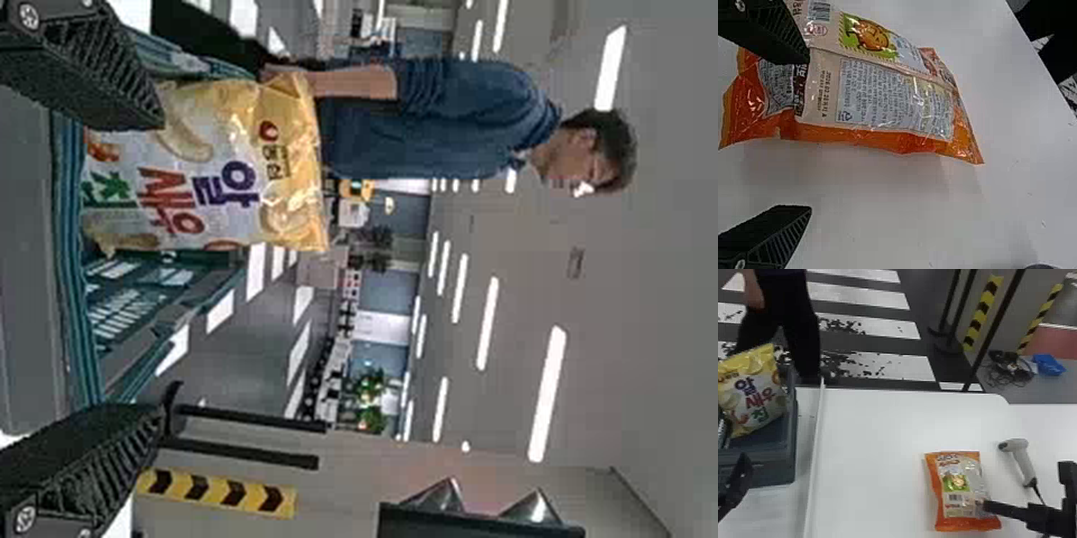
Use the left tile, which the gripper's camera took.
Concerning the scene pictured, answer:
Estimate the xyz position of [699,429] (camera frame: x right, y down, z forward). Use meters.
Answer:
(1.635, 0.775, 2.382)

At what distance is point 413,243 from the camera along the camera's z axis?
13084 millimetres

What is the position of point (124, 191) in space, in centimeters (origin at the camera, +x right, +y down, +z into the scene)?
(-19.3, -6.4, 39.2)

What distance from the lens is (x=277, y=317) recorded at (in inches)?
220.37

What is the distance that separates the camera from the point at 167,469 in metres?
2.448

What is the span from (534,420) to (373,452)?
6.871 ft

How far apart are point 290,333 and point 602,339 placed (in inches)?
167.50

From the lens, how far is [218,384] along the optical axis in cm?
358.9

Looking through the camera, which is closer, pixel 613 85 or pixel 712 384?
pixel 712 384

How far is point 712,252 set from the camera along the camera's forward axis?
245.8 cm

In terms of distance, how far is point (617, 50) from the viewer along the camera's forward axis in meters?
3.712

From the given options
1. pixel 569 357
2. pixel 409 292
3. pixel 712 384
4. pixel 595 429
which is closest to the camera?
pixel 712 384

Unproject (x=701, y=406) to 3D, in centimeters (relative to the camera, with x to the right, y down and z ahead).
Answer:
(165.1, 66.9, 239.0)

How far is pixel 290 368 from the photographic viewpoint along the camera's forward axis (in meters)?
7.151

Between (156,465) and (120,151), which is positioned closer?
(120,151)

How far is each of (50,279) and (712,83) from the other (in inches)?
129.18

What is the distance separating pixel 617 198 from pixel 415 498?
8.786 feet

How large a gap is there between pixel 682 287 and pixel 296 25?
3942 millimetres

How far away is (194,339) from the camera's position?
295.8cm

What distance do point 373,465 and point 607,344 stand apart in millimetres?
1820

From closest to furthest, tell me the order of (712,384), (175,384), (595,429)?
(712,384) → (175,384) → (595,429)

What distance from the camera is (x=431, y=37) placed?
12.263 meters
